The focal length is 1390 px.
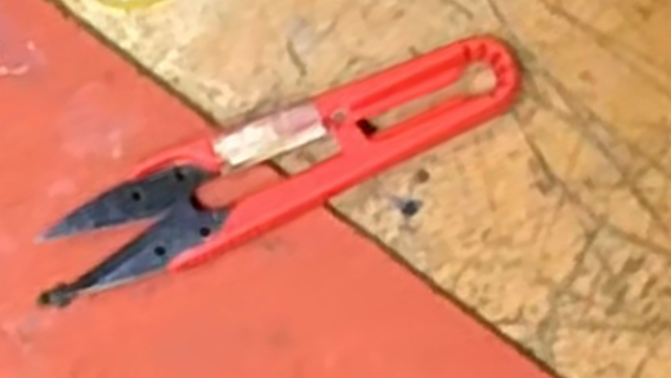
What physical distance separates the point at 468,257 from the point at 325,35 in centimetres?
5.8

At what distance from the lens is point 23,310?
0.29m

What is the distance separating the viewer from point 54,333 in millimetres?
288

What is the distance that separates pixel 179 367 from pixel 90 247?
3.1 centimetres

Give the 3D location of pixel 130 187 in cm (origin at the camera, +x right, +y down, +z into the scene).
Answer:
(-4.3, 0.0, 29.0)

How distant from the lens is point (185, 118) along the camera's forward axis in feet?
0.97

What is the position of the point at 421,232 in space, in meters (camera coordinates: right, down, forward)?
(0.018, 0.009, 0.295)

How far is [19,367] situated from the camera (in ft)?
0.94

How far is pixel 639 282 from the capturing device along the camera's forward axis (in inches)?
11.40

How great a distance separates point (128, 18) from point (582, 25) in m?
0.10

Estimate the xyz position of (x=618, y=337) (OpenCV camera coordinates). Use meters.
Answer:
(0.059, 0.031, 0.288)

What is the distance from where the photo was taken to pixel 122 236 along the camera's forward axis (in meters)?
0.29

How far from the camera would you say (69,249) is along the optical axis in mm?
289

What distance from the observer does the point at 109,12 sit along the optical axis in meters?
0.31

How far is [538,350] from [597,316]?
14 mm

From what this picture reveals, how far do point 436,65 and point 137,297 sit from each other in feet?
0.26

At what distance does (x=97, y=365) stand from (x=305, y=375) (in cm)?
4.3

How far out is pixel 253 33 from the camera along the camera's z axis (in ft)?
1.00
